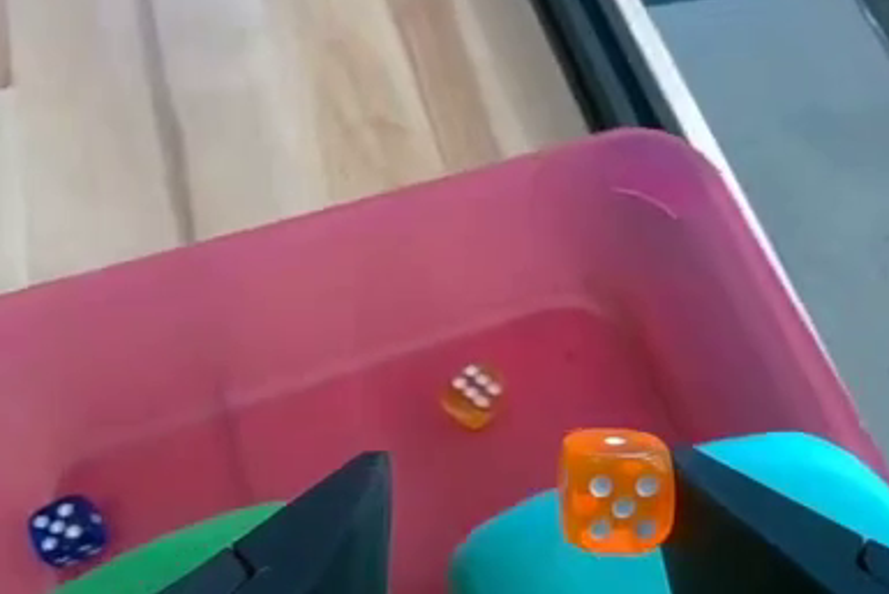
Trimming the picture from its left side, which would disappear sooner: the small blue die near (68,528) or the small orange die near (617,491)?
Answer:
the small blue die
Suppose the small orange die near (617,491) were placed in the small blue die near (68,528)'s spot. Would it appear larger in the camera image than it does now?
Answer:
no
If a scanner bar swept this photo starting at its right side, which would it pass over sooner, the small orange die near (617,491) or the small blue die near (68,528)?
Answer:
the small orange die
